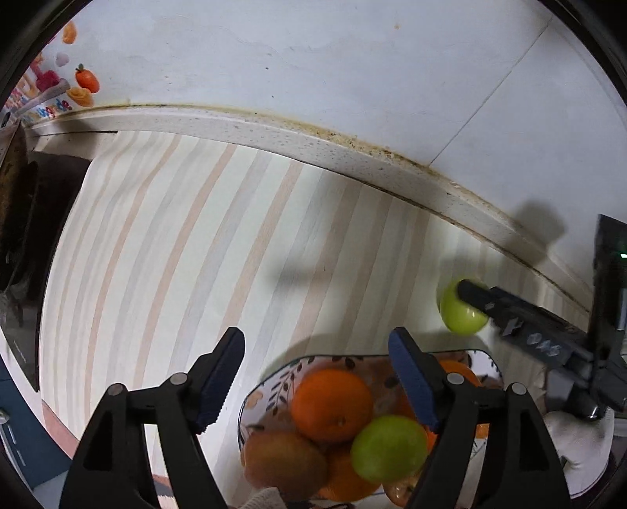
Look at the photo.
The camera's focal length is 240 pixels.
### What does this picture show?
A wrist camera looks down at a striped surface where an open black gripper is above a patterned dish of oranges and other fruit, while another black robot arm is beside a green fruit on the right.

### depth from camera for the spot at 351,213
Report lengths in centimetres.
22.8

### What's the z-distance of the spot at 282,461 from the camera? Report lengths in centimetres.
12.0

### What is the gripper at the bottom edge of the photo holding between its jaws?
Nothing is clearly gripped

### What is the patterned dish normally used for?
It is normally used for holding or serving food.

